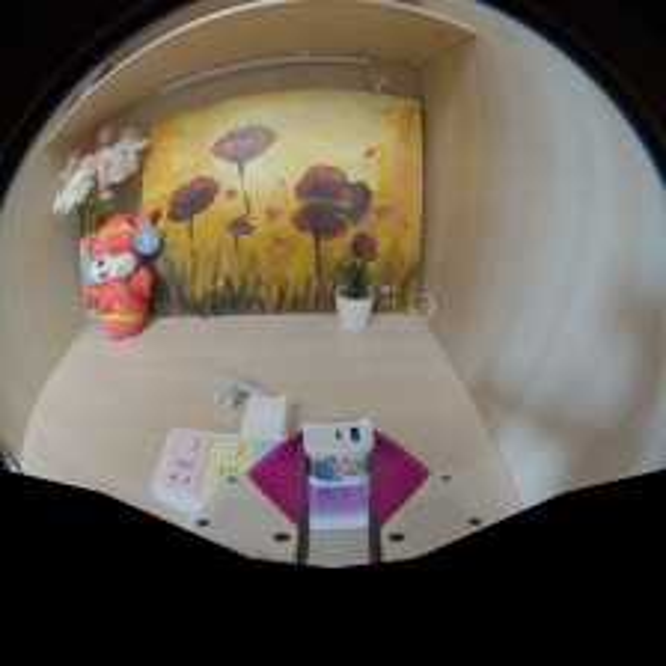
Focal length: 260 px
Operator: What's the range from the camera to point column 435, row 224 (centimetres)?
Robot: ~36.2 centimetres
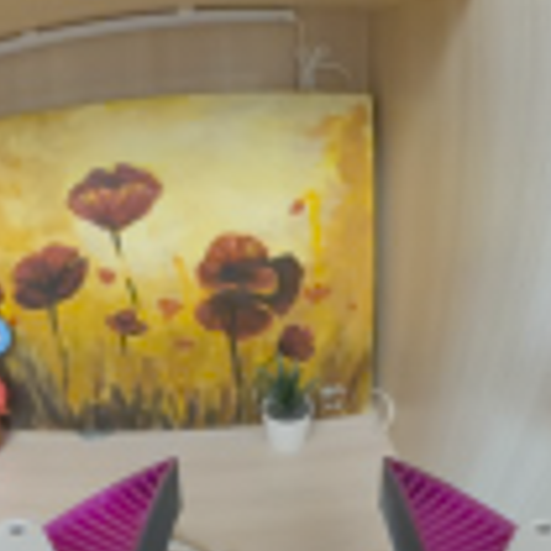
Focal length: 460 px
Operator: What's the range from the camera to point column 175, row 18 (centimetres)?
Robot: ~43.7 centimetres
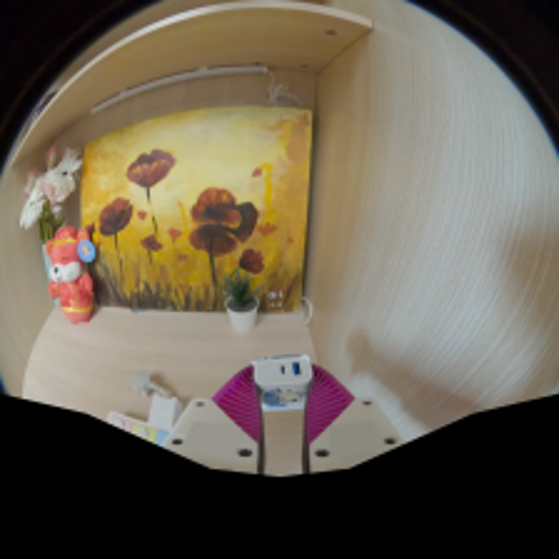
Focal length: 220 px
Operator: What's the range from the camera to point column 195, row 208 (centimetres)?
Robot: ~34.5 centimetres
